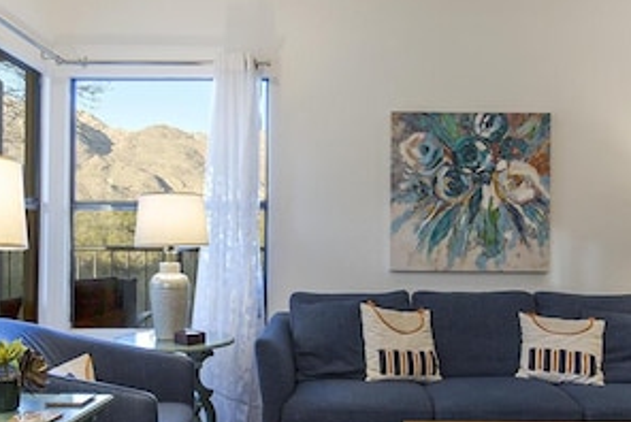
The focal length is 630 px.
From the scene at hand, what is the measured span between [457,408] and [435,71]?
1.98 metres

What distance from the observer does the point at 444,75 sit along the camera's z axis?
3717 mm

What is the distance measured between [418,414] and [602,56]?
2.39 m

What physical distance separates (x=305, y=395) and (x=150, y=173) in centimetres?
177

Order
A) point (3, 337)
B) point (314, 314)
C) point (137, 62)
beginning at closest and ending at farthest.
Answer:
point (3, 337)
point (314, 314)
point (137, 62)

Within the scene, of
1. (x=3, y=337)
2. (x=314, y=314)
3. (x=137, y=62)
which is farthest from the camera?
(x=137, y=62)

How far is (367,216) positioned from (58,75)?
2.00 meters

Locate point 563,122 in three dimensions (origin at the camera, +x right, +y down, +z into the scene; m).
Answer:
(1.47, -0.51, 3.65)

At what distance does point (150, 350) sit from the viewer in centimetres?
272

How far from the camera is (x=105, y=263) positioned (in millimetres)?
3873

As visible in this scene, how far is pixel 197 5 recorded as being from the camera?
3.82 m

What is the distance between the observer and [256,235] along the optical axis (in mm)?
3569

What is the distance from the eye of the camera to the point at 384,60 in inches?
147

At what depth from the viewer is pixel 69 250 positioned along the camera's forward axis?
12.5ft

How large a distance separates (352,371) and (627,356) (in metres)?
1.42

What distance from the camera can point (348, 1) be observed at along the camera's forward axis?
3773 mm

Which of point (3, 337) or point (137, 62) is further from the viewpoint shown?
point (137, 62)

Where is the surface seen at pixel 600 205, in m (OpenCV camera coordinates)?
(1.68, -0.03, 3.61)

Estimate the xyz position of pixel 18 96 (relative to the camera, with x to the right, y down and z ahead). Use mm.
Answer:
(-1641, -620, 3646)

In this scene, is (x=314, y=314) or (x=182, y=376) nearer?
(x=182, y=376)

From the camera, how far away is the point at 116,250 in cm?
388

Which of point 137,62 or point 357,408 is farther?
point 137,62

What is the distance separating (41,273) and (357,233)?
1.89 metres
